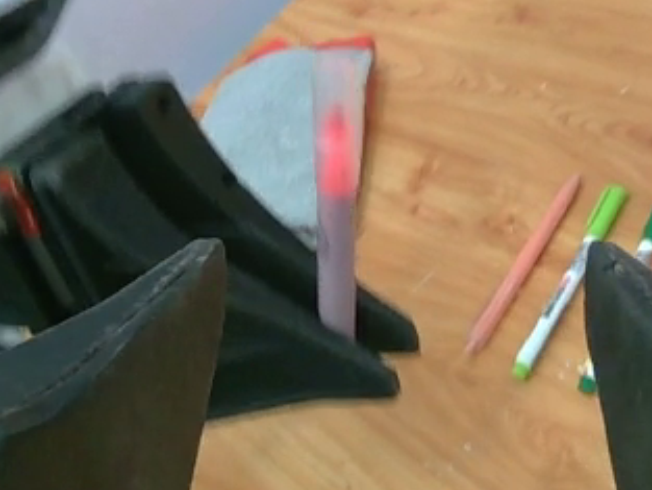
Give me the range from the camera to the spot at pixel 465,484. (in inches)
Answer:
about 17.9 in
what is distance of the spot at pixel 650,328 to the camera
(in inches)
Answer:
about 4.1 in
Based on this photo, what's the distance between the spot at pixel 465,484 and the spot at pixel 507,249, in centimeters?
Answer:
about 15.5 cm
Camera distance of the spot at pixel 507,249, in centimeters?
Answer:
about 53.0 cm
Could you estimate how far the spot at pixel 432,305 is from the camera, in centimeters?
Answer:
about 53.5 cm
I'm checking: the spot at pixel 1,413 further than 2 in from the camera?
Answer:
yes
